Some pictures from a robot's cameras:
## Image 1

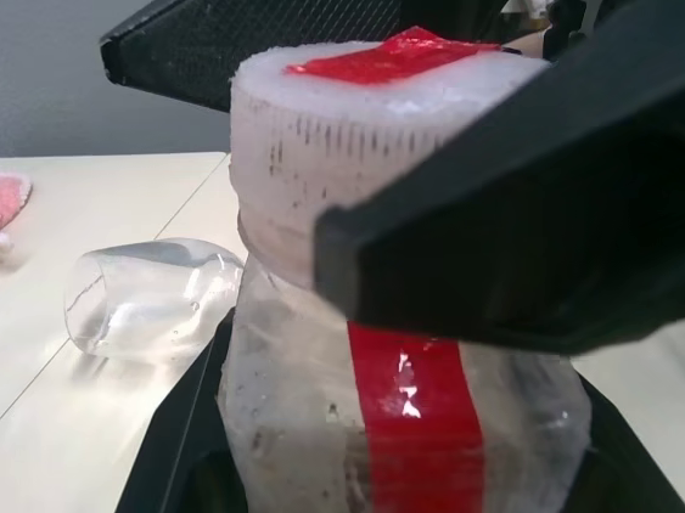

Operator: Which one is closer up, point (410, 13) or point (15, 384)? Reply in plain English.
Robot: Should be point (410, 13).
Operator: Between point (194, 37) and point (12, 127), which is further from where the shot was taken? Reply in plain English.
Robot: Point (12, 127).
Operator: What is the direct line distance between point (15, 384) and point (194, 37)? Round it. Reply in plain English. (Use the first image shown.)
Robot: Close to 28 cm.
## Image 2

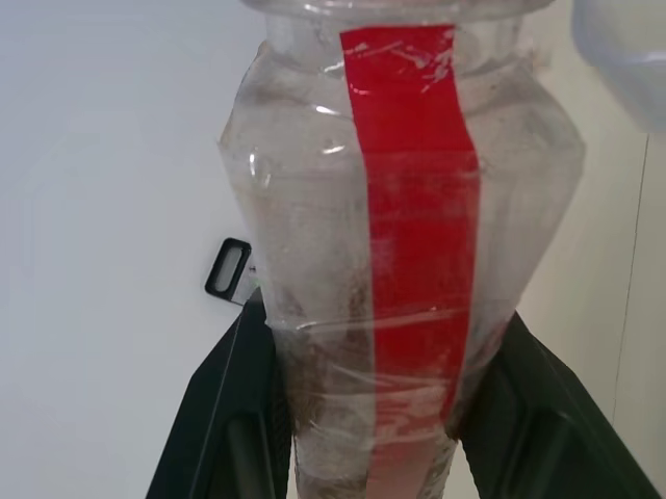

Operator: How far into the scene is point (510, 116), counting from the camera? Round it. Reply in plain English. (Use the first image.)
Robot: Maybe 5 cm.
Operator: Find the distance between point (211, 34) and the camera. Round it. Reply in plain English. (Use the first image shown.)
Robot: Point (211, 34) sits about 7 cm away.
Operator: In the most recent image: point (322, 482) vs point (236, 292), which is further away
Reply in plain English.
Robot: Point (236, 292) is deeper.
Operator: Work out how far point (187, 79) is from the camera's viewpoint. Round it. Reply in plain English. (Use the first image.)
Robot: About 8 cm.
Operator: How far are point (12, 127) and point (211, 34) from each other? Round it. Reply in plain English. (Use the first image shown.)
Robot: Approximately 80 cm.
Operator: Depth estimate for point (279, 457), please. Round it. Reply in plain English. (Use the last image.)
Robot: Its depth is about 7 cm.
